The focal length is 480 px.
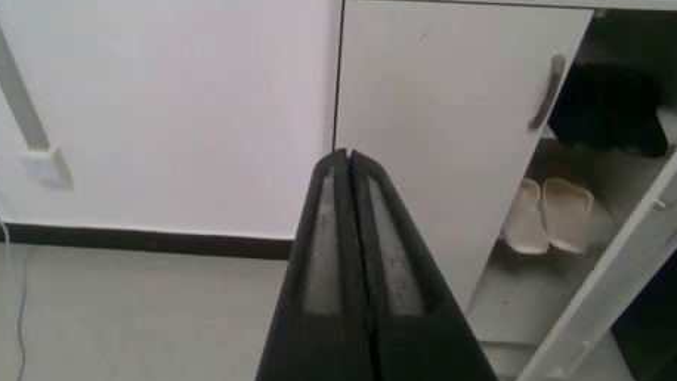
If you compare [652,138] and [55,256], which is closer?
[652,138]

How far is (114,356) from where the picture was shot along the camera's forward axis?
87.0cm

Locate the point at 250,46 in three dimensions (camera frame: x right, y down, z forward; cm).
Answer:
(-13.1, -21.3, 71.8)

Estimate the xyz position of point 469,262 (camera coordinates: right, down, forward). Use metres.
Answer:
(0.176, 0.097, 0.675)

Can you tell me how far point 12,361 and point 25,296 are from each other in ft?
0.450

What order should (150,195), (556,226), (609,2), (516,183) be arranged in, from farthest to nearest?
(150,195) → (556,226) → (516,183) → (609,2)

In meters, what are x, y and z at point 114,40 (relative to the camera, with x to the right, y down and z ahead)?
(-0.335, -0.224, 0.711)

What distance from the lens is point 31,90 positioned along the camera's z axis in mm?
768

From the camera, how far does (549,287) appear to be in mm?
905

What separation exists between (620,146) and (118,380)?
33.44 inches

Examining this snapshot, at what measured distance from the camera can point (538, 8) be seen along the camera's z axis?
42.8 centimetres

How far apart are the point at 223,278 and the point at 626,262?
70.6 cm

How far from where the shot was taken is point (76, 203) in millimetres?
946

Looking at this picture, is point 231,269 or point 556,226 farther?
point 231,269

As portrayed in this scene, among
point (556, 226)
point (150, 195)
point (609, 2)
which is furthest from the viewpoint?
point (150, 195)

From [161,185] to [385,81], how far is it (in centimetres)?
59.3

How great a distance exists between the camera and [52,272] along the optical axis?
38.49 inches

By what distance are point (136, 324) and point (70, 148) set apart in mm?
352

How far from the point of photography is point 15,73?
740 millimetres

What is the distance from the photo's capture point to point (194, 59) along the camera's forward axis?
0.735m

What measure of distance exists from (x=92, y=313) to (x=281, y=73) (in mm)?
600

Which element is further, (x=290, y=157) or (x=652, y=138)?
(x=290, y=157)

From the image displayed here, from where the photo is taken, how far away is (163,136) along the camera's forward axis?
2.730 ft
